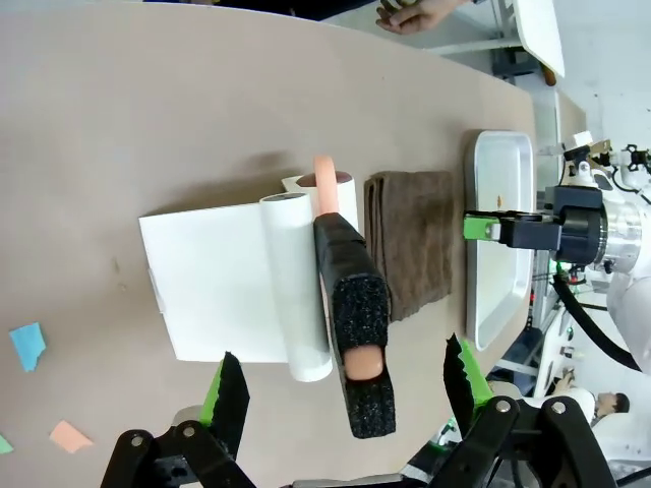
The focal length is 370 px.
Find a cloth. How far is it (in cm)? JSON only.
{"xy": [408, 205], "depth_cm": 40.2}
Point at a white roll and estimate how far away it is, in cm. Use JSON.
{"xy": [286, 212], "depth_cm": 18.2}
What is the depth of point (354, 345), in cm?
13.6
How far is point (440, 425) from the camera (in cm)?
59.8
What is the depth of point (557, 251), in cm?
33.9
